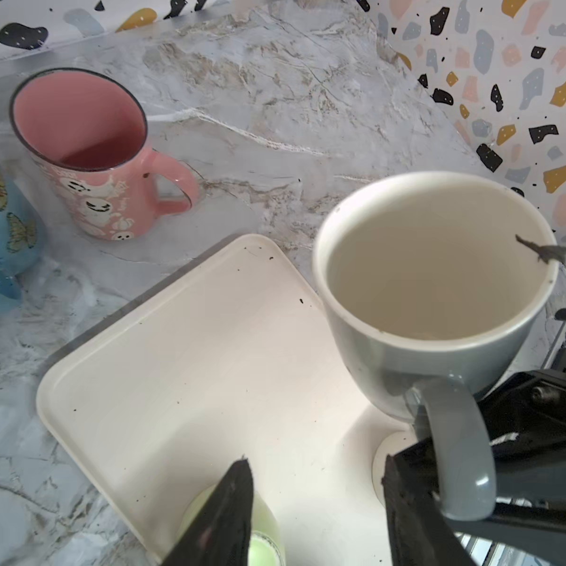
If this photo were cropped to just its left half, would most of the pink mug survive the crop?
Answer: yes
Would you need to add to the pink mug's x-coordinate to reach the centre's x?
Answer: yes
